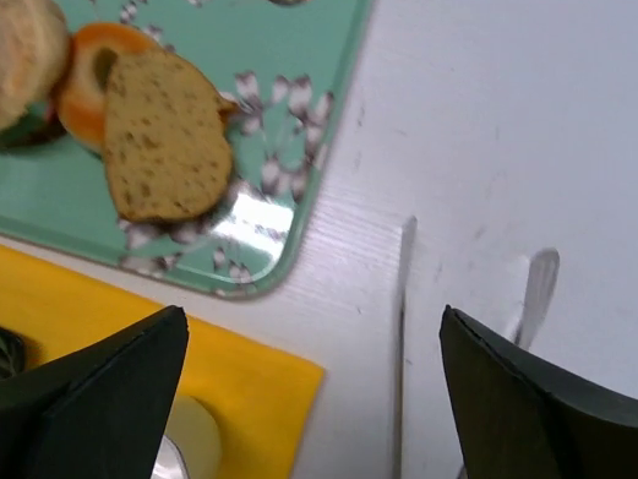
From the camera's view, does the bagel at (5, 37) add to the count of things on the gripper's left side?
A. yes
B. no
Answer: A.
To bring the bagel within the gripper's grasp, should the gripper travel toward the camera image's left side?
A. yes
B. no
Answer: A.
